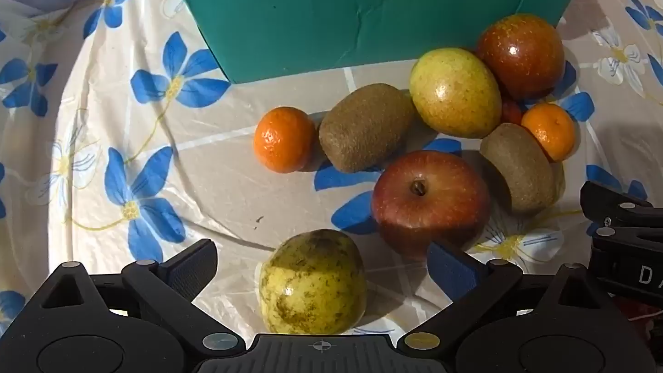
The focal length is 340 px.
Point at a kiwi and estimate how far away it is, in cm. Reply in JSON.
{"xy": [366, 126], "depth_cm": 20.6}
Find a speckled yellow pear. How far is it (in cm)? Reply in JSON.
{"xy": [453, 89], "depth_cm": 19.7}
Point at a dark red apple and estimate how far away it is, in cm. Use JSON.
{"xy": [522, 50], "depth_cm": 19.1}
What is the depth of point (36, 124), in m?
0.287
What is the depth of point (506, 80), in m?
0.210
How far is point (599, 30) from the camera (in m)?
0.265
